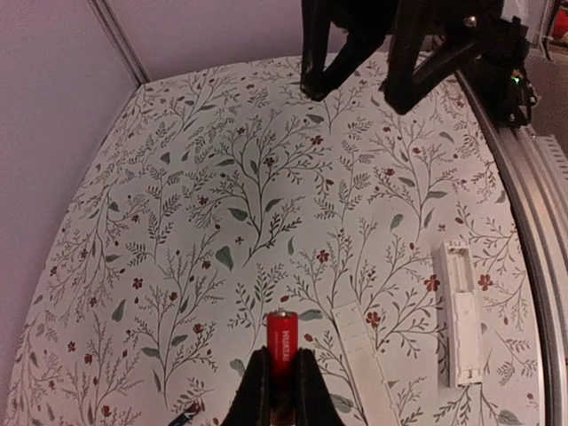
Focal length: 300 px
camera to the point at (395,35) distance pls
103 millimetres

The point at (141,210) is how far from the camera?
421 millimetres

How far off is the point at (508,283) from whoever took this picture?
260 millimetres

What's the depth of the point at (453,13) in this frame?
105 millimetres

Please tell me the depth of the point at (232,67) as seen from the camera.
602 millimetres

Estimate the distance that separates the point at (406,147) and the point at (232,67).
417 millimetres

